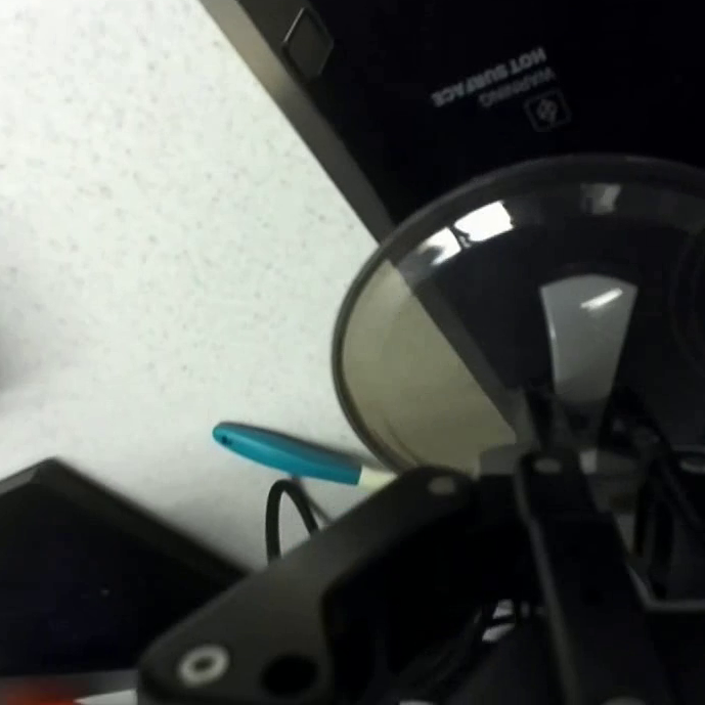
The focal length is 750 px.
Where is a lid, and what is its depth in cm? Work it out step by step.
Pixel: (599, 271)
Opposite edges: (553, 159), (585, 427)
Apparent span = √((585 - 553)² + (427 - 159)²) = 270 px
Physical span ≈ 5.9 cm
Depth = focal length · physical span / apparent span = 750 · 5.9 / 270 = 16.4 cm
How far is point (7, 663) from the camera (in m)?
0.630
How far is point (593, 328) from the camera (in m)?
0.162
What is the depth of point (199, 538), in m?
0.452
